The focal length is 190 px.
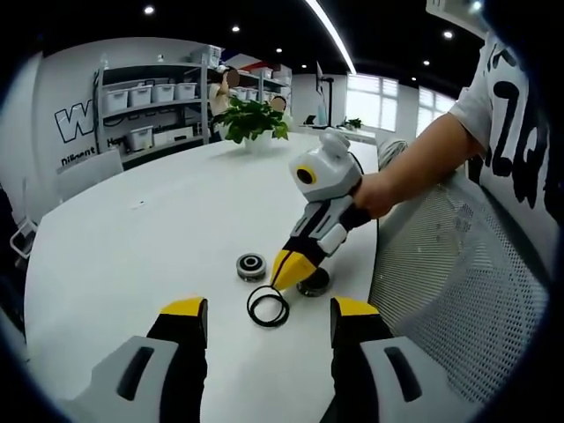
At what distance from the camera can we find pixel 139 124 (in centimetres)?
182.6

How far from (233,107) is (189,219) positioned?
2.360 ft

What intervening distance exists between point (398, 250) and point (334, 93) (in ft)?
18.38

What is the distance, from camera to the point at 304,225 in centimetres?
23.6

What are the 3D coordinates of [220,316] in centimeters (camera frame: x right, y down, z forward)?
(-6.7, 12.2, 19.3)

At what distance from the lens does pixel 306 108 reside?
4.78 m

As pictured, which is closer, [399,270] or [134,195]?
[399,270]

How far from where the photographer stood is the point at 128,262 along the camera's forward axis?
0.25 meters

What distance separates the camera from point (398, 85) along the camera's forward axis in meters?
3.42

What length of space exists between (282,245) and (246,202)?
0.18 metres

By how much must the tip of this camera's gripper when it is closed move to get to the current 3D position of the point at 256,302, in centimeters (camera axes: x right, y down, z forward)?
(-3.0, 5.0, 9.7)

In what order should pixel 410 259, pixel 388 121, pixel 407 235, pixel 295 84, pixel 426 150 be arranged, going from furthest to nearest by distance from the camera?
1. pixel 295 84
2. pixel 388 121
3. pixel 407 235
4. pixel 410 259
5. pixel 426 150

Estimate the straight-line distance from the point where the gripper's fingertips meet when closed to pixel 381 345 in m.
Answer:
0.07

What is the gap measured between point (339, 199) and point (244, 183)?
15.39 inches

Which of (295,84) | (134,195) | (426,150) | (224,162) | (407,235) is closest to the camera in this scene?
(426,150)

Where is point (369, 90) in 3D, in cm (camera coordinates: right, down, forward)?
(260.8, -350.8, 392.9)

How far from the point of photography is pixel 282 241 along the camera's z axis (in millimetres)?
321

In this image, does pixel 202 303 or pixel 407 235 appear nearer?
pixel 202 303

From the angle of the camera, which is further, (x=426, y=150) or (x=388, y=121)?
(x=388, y=121)

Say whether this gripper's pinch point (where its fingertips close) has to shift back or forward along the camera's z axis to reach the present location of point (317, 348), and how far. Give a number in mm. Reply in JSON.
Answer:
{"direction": "forward", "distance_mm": 45}

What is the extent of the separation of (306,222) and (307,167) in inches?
2.75

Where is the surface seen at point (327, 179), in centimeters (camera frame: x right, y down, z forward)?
(5.7, -4.0, 20.5)

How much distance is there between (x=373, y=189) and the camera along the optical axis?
0.703 feet

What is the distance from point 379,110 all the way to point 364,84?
891 millimetres

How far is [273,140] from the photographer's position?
1348 mm

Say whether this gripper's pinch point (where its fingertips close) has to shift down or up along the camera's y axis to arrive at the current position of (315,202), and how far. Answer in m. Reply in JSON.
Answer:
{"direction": "up", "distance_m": 0.076}

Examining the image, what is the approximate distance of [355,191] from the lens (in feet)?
0.70
